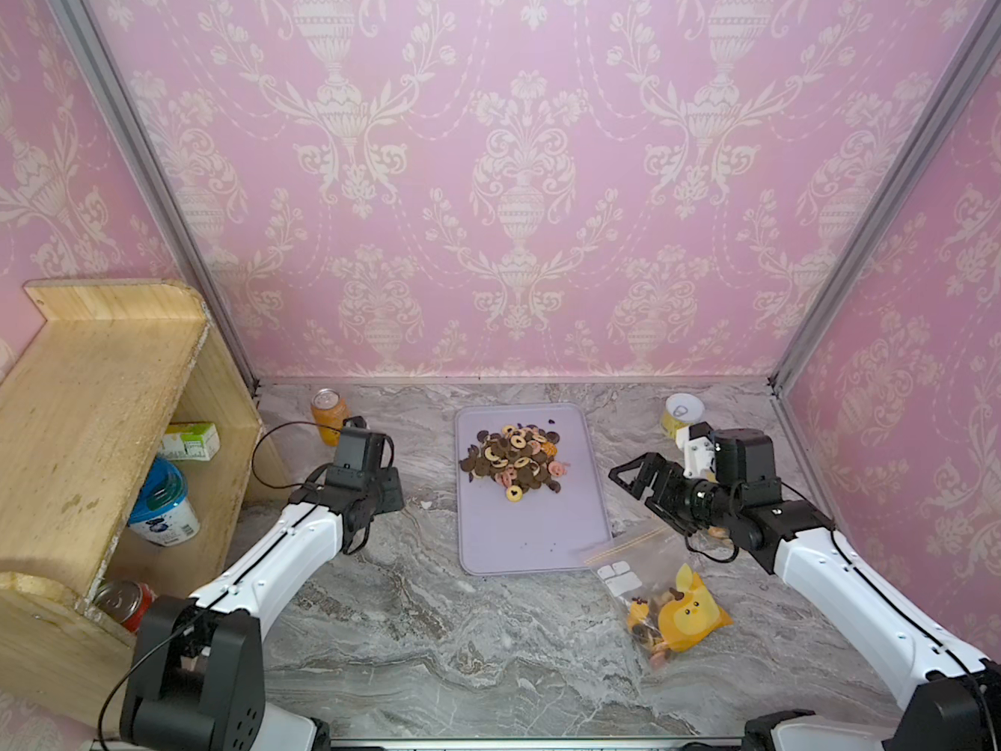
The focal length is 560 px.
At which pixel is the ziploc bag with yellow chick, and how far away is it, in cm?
(666, 622), 83.9 cm
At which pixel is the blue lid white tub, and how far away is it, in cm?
(161, 516), 68.6 cm
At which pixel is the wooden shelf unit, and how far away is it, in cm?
(122, 443), 58.3 cm
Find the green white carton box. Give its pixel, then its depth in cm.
(195, 442), 79.5 cm
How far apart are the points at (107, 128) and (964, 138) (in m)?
1.24
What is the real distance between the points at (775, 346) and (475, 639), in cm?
87.8
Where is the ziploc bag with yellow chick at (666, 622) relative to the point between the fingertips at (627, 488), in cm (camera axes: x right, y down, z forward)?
5.9, 20.3, -0.2
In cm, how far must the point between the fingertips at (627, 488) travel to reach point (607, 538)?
16.5
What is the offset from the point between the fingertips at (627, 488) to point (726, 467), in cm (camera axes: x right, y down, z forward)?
7.5, -4.1, -17.4
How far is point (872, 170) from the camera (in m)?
0.90
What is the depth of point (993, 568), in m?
0.76
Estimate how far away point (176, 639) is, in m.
0.47
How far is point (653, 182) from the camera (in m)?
0.92
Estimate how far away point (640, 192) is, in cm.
93.3
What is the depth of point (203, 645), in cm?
47.8
